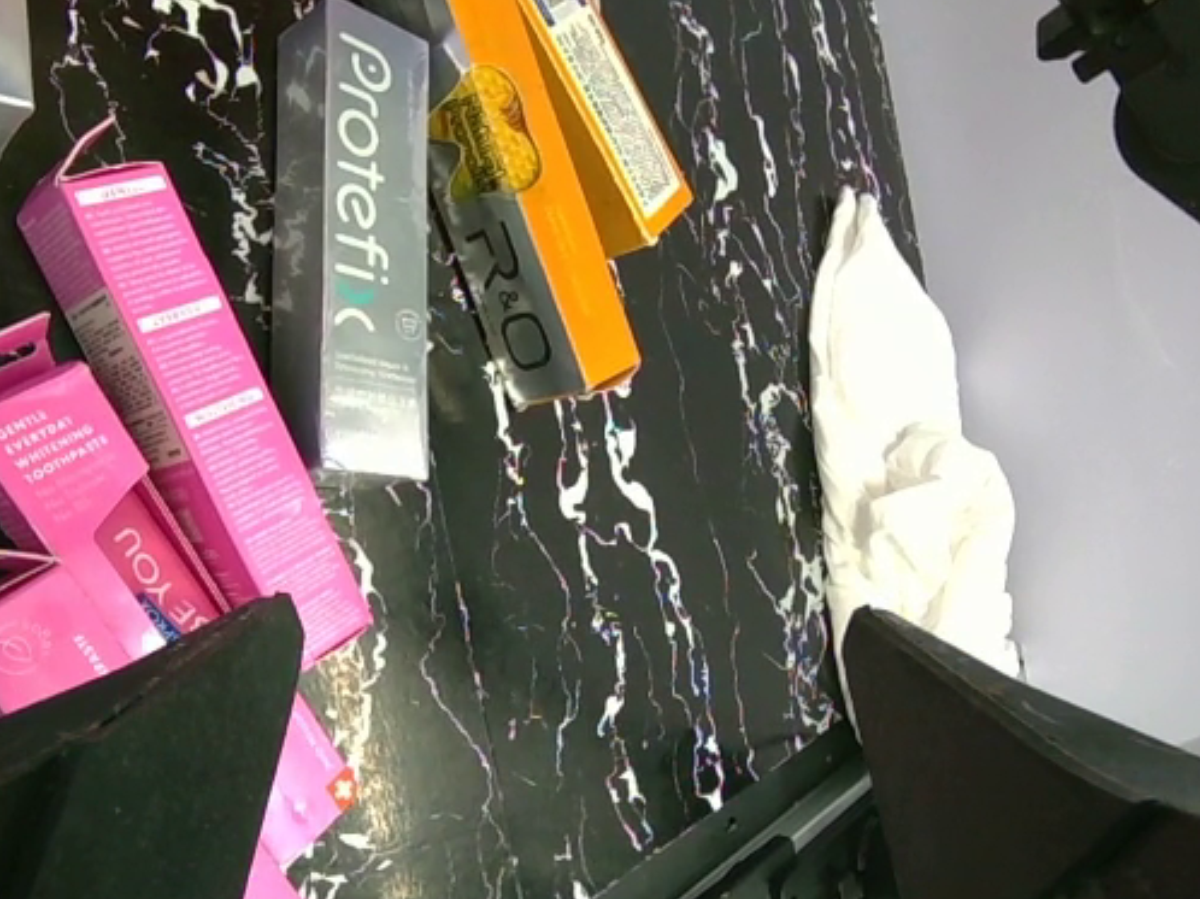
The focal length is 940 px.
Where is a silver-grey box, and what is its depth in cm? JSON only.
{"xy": [353, 218], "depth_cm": 32.4}
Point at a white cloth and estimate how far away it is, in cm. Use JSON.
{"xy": [919, 502], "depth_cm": 59.5}
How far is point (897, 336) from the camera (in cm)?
66.4
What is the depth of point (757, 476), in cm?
55.3
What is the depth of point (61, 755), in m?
0.082
